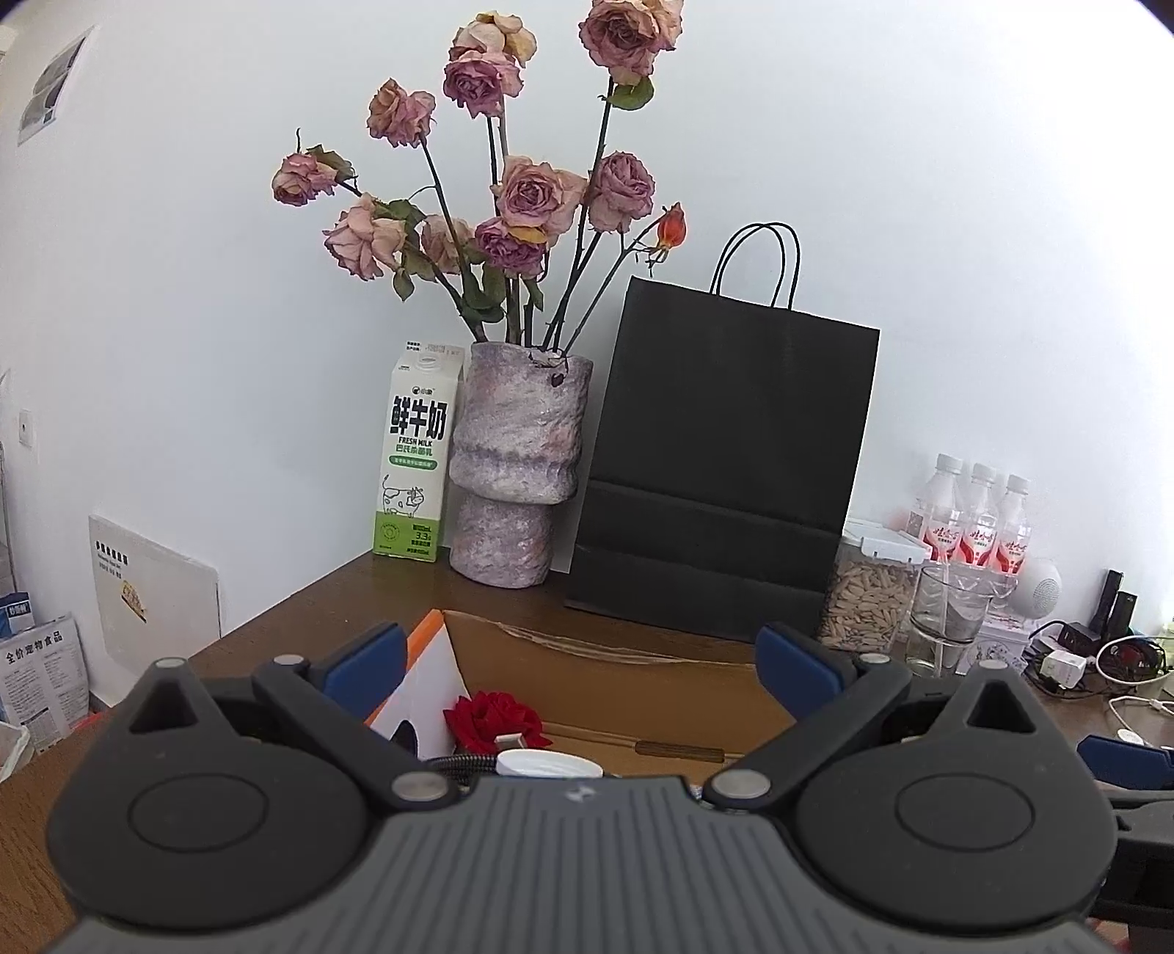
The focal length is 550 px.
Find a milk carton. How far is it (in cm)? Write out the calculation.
Position in the image: (425, 379)
Endpoints: (402, 556), (431, 344)
Size in pixels = sqrt((431 - 402)**2 + (556 - 344)**2) = 214 px
Physical size ~ 23.2 cm
Distance from the camera = focal length * physical size / size in pixels = 550 * 23.2 / 214 = 59.6 cm
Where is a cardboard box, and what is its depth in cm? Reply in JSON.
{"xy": [637, 713], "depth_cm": 31.9}
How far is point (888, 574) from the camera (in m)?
0.50
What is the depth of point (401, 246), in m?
0.44
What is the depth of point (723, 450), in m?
0.50
